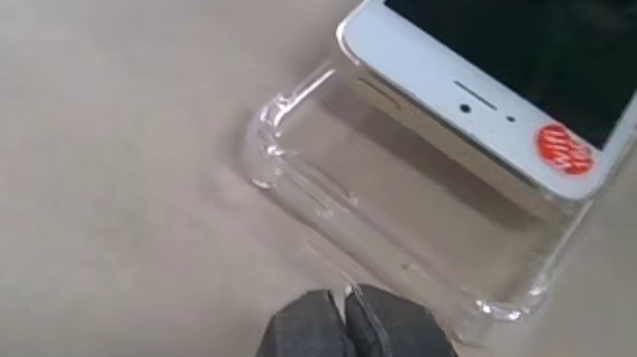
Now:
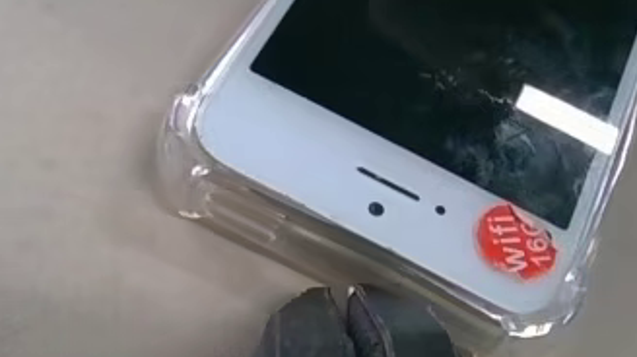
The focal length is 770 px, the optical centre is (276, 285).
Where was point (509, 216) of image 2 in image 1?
moved
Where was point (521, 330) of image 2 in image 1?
moved
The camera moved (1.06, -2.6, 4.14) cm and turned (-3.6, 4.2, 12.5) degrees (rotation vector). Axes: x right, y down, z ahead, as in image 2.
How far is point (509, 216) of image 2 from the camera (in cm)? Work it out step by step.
In image 1: it moved, so can't triangulate
Depth by eye ≈ 10.9 cm
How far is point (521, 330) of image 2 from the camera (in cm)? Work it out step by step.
In image 1: it moved, so can't triangulate
Depth by eye ≈ 10.3 cm
